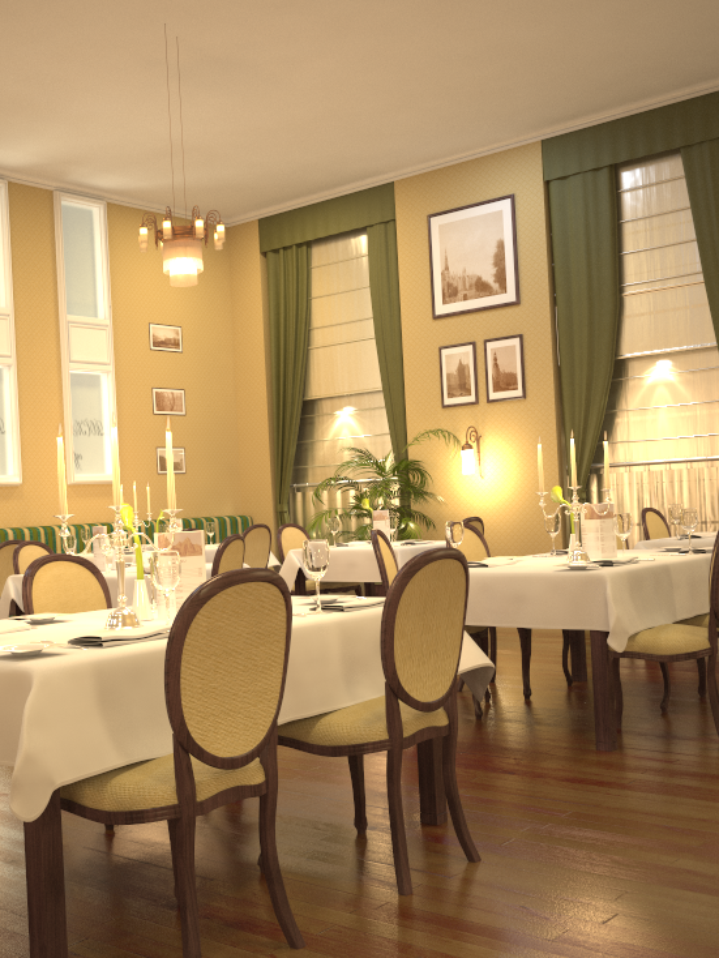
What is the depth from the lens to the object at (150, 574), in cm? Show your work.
Opposite edges: (148, 545), (153, 609)
True size across the line of sight ~ 22.7 cm
Size in pixels = sqrt((153 - 148)**2 + (609 - 545)**2) = 64 px
Focal length ~ 1160 px
Distance = focal length * true size / size in pixels = 1160 * 22.7 / 64 = 411.4 cm
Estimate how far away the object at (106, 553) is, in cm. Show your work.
Opposite edges: (102, 532), (111, 568)
True size across the line of sight ~ 22.0 cm
Size in pixels = sqrt((111 - 102)**2 + (568 - 532)**2) = 37 px
Distance = focal length * true size / size in pixels = 1160 * 22.0 / 37 = 689.7 cm
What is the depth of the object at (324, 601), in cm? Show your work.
Opposite edges: (292, 597), (355, 597)
True size across the line of sight ~ 21.5 cm
Size in pixels = 355 - 292 = 63 px
Distance = focal length * true size / size in pixels = 1160 * 21.5 / 63 = 395.9 cm
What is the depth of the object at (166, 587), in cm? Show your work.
Opposite edges: (170, 549), (170, 626)
True size across the line of sight ~ 21.7 cm
Size in pixels = 626 - 549 = 77 px
Distance = focal length * true size / size in pixels = 1160 * 21.7 / 77 = 326.9 cm
